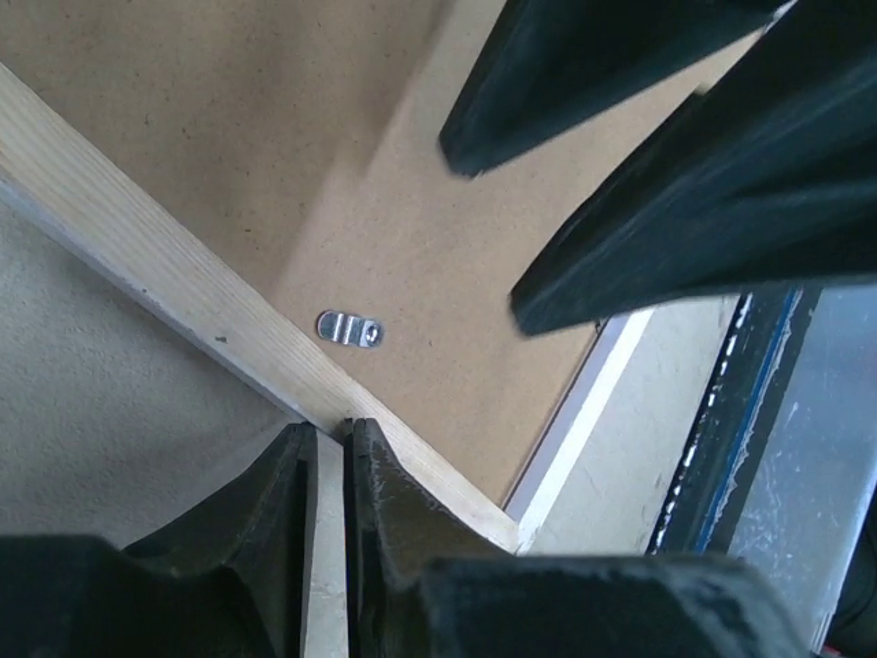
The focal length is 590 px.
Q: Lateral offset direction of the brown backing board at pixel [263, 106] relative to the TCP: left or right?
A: left
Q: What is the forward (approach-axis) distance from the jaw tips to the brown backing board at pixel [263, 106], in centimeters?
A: 4.2
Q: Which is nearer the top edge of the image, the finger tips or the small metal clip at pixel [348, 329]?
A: the small metal clip at pixel [348, 329]
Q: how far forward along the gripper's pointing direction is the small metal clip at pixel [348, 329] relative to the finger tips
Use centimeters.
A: 2.5
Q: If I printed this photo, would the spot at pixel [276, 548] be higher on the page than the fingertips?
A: no
